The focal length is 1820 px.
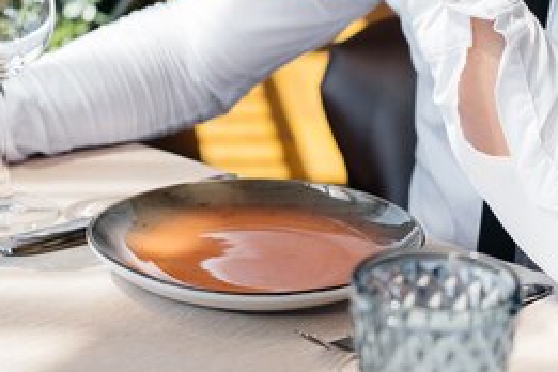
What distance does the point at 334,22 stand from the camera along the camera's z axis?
6.72ft

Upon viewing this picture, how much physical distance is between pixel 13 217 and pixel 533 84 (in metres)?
0.45

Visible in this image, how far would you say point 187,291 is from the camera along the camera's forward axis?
1.33 metres

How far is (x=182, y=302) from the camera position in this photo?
1.36 metres

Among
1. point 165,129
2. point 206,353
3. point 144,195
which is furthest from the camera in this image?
point 165,129

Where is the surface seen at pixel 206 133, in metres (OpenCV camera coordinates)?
(-0.17, -0.12, 4.26)

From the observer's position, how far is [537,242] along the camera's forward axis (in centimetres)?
146

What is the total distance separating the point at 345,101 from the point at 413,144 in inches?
3.9

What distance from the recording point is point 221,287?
1.35 m

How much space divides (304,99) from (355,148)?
2386mm

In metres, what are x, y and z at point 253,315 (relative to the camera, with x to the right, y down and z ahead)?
(-0.02, 0.09, 1.34)

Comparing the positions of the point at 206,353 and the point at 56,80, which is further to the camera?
the point at 56,80

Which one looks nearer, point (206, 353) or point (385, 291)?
point (385, 291)

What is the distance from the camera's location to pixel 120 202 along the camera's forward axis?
58.9 inches

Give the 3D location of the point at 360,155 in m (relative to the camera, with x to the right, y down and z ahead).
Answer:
(0.09, -0.04, 2.07)

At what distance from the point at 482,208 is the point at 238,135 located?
2.35m

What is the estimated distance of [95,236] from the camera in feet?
4.66

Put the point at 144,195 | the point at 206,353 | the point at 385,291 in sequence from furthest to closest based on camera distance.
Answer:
the point at 144,195, the point at 206,353, the point at 385,291

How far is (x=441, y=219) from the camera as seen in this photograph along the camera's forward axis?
2004 mm

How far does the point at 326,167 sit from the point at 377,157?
192 cm

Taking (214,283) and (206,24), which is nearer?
(214,283)

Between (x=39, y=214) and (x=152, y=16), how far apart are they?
1.55ft

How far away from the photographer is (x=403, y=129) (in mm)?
2028
